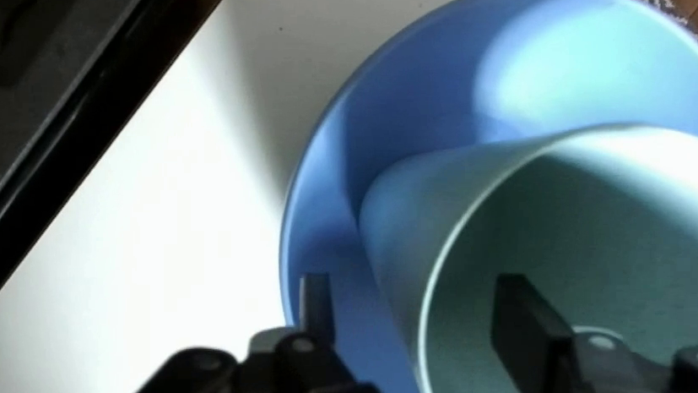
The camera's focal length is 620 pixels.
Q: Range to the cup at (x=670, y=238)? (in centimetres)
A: 17.8 centimetres.
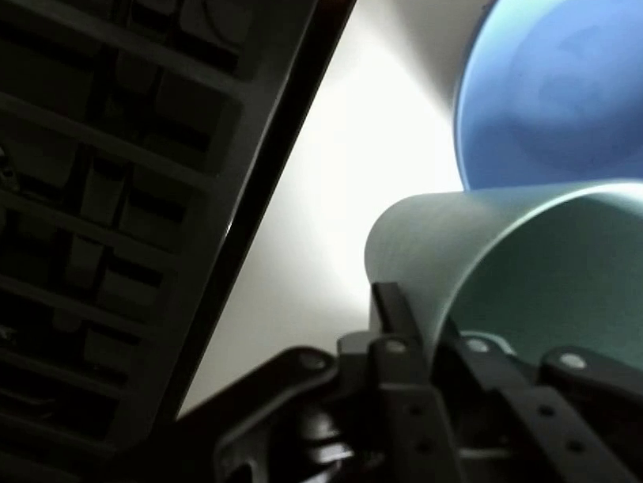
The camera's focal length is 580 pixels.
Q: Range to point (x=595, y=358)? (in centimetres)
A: 12.2 centimetres.
